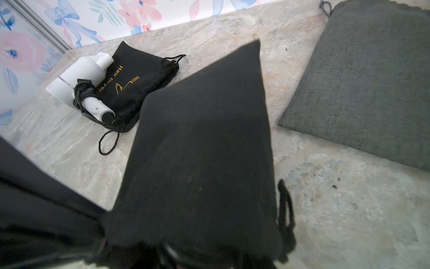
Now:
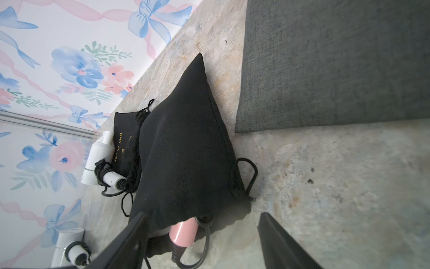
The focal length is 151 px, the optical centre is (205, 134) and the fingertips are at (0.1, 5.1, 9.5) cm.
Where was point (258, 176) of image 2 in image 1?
[287, 168]
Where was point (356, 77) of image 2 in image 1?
[400, 128]
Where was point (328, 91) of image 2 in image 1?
[378, 127]
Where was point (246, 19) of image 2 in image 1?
[321, 42]
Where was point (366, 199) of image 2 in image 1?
[374, 212]
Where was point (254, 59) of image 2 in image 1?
[320, 75]
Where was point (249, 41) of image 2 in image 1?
[320, 60]
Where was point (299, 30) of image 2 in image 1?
[364, 75]
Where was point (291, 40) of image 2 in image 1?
[356, 79]
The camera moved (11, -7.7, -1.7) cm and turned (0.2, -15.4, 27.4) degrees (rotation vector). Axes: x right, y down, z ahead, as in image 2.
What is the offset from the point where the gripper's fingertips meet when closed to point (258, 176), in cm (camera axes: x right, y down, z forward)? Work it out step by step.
Match in image 1: (287, 168)
Lens distortion: small
Corrected for the turn = (287, 168) rotated by (-0.2, 15.4, -27.4) degrees = (358, 114)
Parallax in x = 358 − 258 = 100 px
Pixels from centre = 358 − 205 = 153 px
Depth = (focal length × move right − pixels from centre × move ahead) ÷ parallax = (151 × 11 − 153 × (-1.7)) ÷ 100 = (1661 − (-260.1)) ÷ 100 = 1921.1 ÷ 100 = 19.2 cm
Right of the camera ≈ 6.7 cm
Down from the camera ≈ 5.0 cm
From the fingertips = (right, down, depth) − fingertips = (6.7, 5.0, 19.2) − (0.1, 5.1, 9.5) = (6.6, -0.1, 9.7) cm
Is that point where the fingertips would close? no
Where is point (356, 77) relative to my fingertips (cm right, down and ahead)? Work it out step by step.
Match in image 1: (400, 128)
Lens distortion: small
Corrected for the turn = (400, 128) rotated by (-0.2, 15.4, -27.4) degrees = (522, -27)
Parallax in x = 522 − 356 = 166 px
Pixels from centre = 522 − 205 = 317 px
Depth = (focal length × move right − pixels from centre × move ahead) ÷ parallax = (151 × 11 − 317 × (-1.7)) ÷ 166 = (1661 − (-538.9)) ÷ 166 = 2199.9 ÷ 166 = 13.3 cm
Right of the camera ≈ 13.3 cm
Down from the camera ≈ -4.7 cm
From the fingertips = (right, down, depth) − fingertips = (13.3, -4.7, 13.3) − (0.1, 5.1, 9.5) = (13.2, -9.8, 3.8) cm
Is that point where the fingertips would close? no
